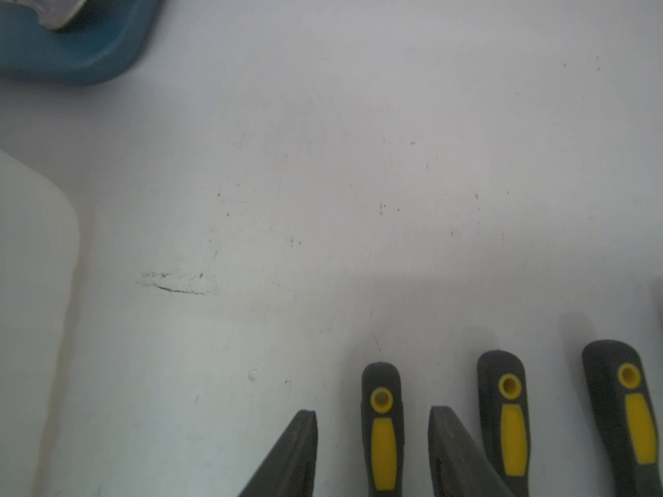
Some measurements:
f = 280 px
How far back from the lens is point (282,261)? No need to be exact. about 13 centimetres
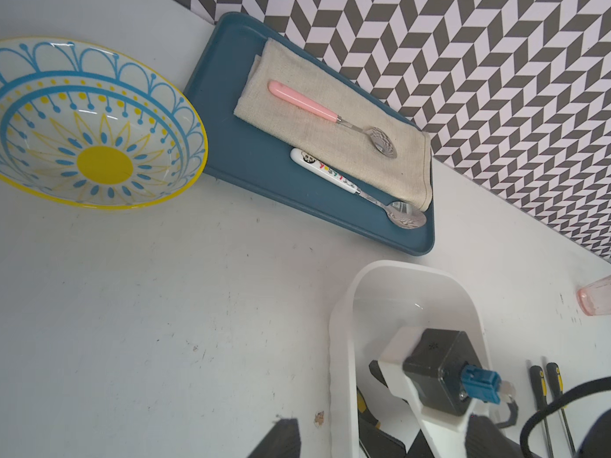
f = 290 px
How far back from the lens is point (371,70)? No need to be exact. about 41 centimetres
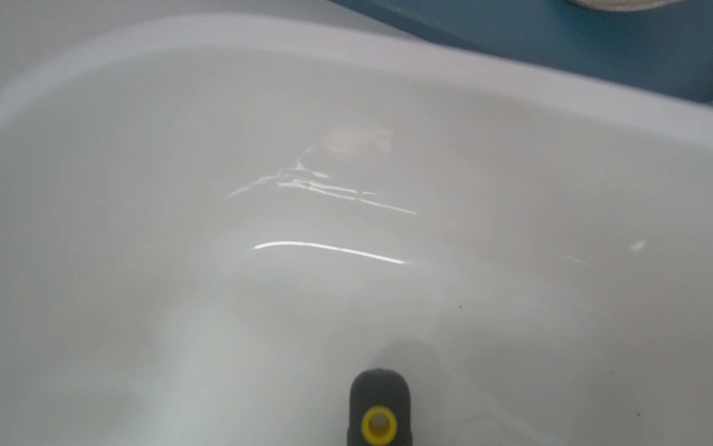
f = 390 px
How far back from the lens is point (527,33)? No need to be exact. about 12 centimetres
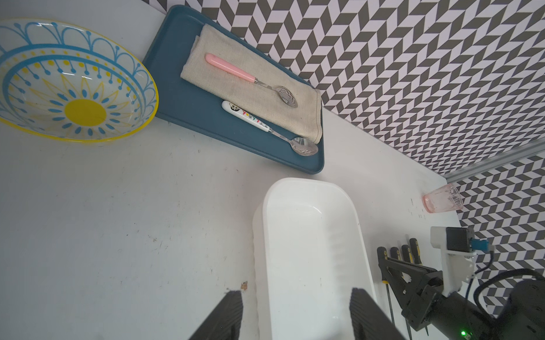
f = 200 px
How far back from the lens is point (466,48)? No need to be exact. about 39 centimetres
